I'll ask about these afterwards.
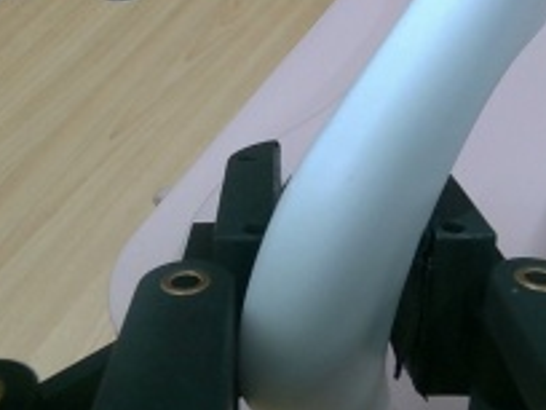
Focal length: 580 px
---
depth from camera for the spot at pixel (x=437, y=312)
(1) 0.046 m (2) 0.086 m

2

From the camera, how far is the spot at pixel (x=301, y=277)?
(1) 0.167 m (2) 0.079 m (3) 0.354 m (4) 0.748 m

2

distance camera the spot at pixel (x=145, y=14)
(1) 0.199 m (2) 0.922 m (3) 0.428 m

3

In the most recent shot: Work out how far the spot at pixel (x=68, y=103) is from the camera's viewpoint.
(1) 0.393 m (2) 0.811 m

1

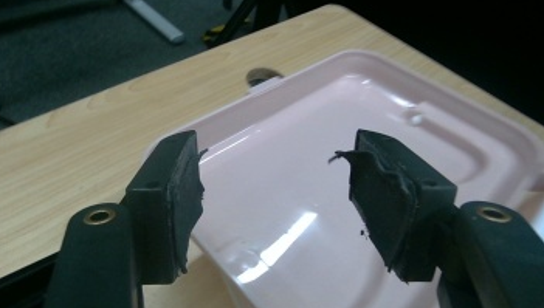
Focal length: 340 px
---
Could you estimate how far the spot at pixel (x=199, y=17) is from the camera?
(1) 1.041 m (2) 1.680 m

2

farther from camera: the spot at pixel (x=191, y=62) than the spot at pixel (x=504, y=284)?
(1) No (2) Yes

2

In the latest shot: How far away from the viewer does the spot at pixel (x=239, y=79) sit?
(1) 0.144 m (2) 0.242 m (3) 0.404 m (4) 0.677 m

3

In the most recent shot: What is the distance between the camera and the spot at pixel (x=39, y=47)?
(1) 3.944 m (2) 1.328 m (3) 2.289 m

2

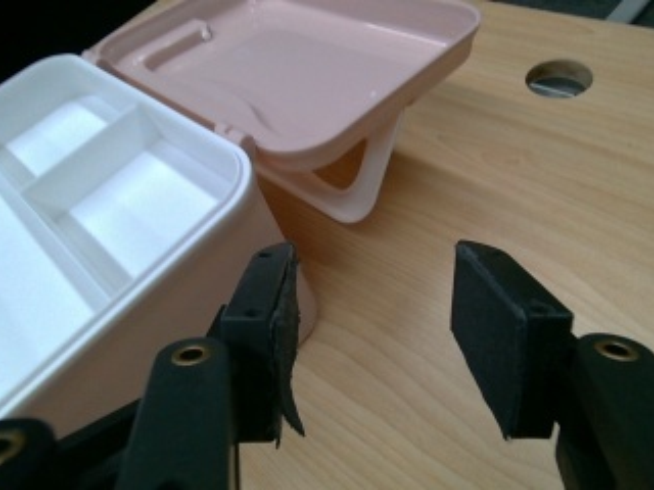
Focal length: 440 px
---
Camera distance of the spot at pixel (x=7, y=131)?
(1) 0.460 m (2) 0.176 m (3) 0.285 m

3

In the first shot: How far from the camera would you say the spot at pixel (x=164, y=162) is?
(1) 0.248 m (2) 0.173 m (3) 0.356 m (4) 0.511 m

3

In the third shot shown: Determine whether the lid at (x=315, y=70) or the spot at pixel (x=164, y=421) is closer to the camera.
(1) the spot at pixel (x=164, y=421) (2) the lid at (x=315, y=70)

1

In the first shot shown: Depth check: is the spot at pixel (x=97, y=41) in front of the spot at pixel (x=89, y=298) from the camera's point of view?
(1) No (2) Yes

1

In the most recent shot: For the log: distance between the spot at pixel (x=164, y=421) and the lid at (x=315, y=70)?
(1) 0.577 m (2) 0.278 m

2

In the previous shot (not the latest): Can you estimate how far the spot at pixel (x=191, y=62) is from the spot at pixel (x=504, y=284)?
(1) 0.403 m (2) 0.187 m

1

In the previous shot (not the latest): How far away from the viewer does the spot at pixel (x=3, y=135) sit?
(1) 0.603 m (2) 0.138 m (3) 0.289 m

3

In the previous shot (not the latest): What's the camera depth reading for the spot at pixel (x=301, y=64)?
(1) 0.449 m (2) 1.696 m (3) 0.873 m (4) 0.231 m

1

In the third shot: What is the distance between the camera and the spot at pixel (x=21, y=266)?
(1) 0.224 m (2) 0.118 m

1

